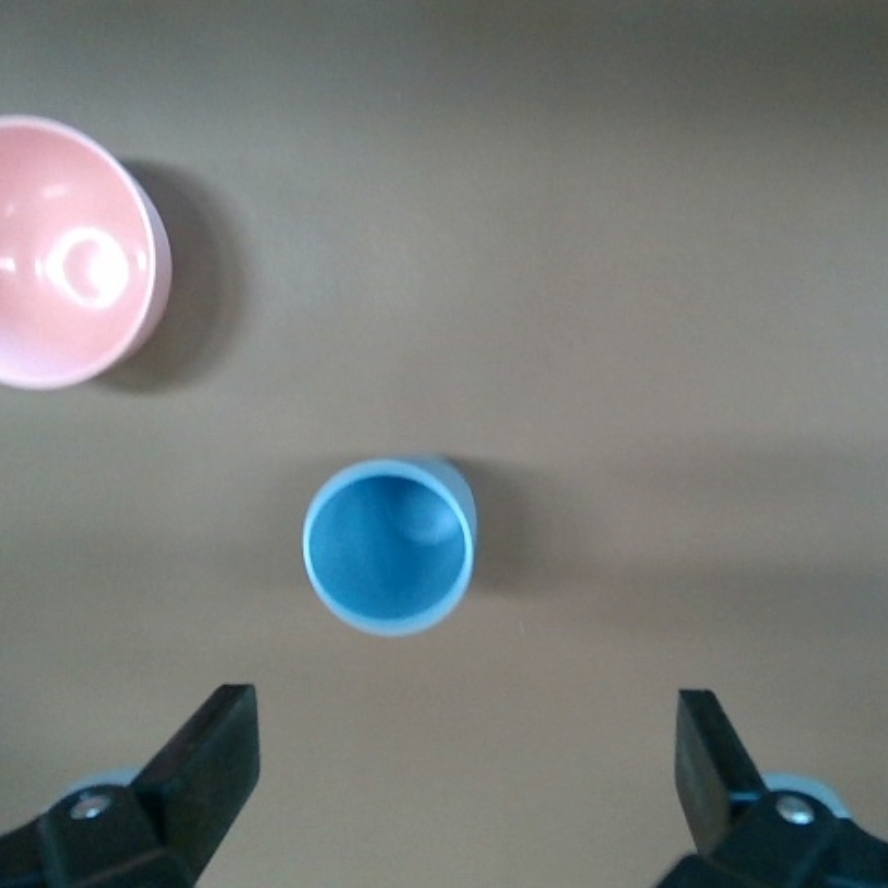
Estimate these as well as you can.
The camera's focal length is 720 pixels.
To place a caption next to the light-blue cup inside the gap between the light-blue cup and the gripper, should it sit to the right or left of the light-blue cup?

Right

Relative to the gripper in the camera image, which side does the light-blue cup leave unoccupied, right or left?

Right

